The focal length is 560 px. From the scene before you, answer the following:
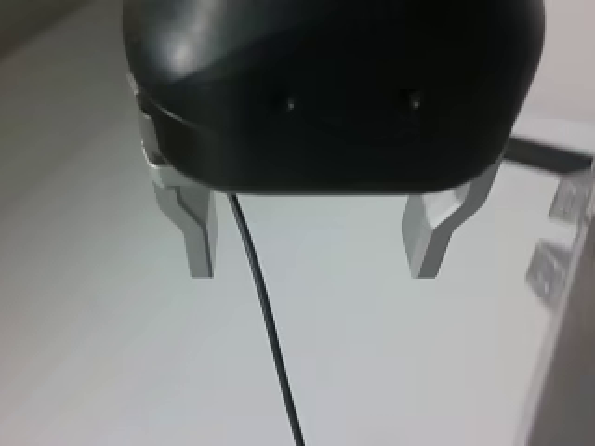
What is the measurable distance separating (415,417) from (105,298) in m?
0.302

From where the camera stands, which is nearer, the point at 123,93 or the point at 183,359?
the point at 183,359

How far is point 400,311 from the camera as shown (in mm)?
461

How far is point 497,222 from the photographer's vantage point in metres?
0.538

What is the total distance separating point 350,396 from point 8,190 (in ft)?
1.539

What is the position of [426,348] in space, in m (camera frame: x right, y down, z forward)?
(0.098, 0.096, 0.434)

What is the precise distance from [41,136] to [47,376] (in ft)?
1.159

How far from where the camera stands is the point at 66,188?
0.637 metres

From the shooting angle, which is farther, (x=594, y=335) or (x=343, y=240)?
(x=343, y=240)

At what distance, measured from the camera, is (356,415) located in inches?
15.47

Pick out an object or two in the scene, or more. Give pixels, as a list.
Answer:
- black cord [264, 307]

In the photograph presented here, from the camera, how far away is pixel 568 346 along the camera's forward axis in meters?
0.413

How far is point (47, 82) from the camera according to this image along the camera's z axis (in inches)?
31.24

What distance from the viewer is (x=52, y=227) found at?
0.596 m

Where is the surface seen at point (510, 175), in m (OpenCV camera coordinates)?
(0.216, -0.048, 0.590)

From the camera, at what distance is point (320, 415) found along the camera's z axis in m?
0.394

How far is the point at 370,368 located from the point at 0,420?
30.0 cm

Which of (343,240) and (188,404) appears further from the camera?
(343,240)
